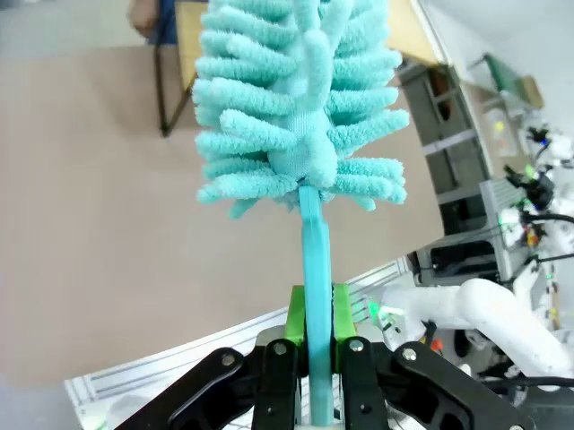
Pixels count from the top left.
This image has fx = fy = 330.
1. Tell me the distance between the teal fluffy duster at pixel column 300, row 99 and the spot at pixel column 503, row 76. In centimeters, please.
214.4
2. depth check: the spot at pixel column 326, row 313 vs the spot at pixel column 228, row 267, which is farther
spot at pixel column 228, row 267
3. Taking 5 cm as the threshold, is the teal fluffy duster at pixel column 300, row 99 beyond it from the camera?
Yes
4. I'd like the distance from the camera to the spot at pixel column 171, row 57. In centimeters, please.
59.8
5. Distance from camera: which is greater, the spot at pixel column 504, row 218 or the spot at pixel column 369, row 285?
spot at pixel column 504, row 218
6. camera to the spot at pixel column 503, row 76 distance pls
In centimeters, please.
156.1
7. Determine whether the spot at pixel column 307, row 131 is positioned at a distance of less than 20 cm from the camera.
Yes
